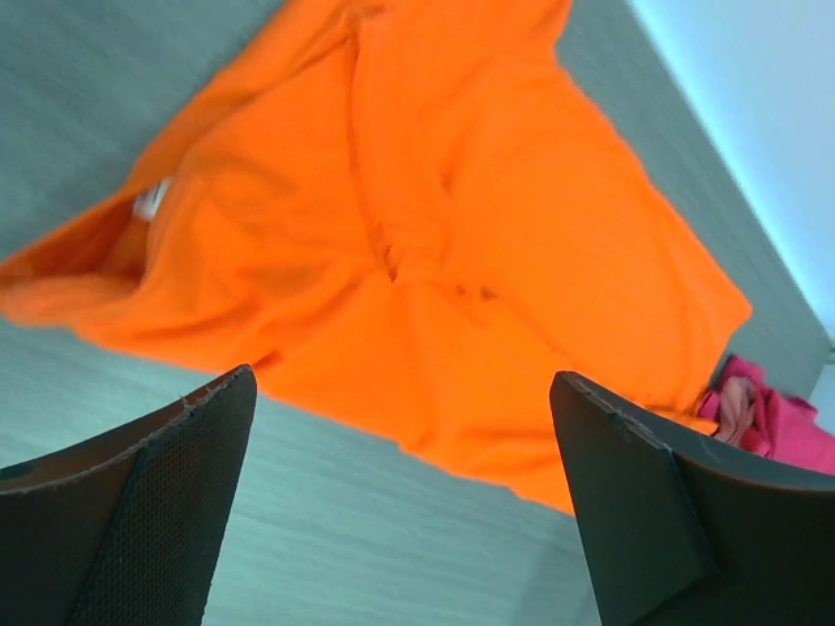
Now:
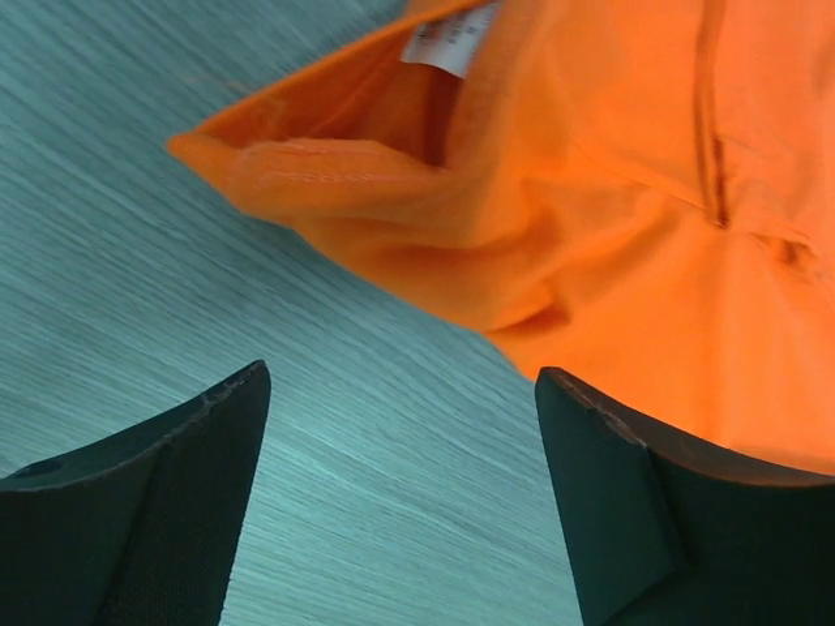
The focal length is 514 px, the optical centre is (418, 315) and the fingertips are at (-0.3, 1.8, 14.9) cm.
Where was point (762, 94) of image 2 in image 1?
[404, 191]
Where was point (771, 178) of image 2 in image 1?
[423, 243]
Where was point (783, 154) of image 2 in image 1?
[430, 225]
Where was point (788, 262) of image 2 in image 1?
[457, 295]
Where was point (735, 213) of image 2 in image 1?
[399, 270]
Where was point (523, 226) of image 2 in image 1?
[233, 303]
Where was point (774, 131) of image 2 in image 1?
[418, 213]
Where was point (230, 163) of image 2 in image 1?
[3, 299]
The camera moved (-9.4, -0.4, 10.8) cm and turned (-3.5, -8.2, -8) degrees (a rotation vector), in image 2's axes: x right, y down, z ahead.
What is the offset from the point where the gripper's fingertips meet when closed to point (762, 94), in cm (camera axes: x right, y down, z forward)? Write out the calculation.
Match in image 1: (404, 191)
Lens distortion: small
Without the rotation = (404, 191) rotated by (3.5, 8.2, 8) degrees = (498, 160)
Shift in x = 498 − 762 = -264 px
Pixels from centre = 498 − 418 = 80 px
Depth = (focal length × move right − pixels from centre × move ahead) / shift = (514 × (-9.4) − 80 × 10.8) / (-264) = (-4831.6 − 864) / (-264) = -5695.6 / (-264) = 21.6 cm
Right of the camera ≈ 14.7 cm
Down from the camera ≈ -9.4 cm
Offset = (right, down, depth) − fingertips = (14.7, -9.4, 21.6) − (-0.3, 1.8, 14.9) = (15.0, -11.2, 6.7) cm
Would the fingertips close on that exact spot? no
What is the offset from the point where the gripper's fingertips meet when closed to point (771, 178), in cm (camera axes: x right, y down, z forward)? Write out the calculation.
Match in image 1: (423, 243)
Lens distortion: small
Without the rotation = (423, 243) rotated by (3.5, 8.2, 8) degrees = (510, 216)
Shift in x = 510 − 771 = -261 px
Pixels from centre = 510 − 418 = 92 px
Depth = (focal length × move right − pixels from centre × move ahead) / shift = (514 × (-9.4) − 92 × 10.8) / (-261) = (-4831.6 − 993.6) / (-261) = -5825.2 / (-261) = 22.3 cm
Right of the camera ≈ 15.5 cm
Down from the camera ≈ -6.1 cm
Offset = (right, down, depth) − fingertips = (15.5, -6.1, 22.3) − (-0.3, 1.8, 14.9) = (15.8, -7.9, 7.4) cm
Would the fingertips close on that exact spot? no
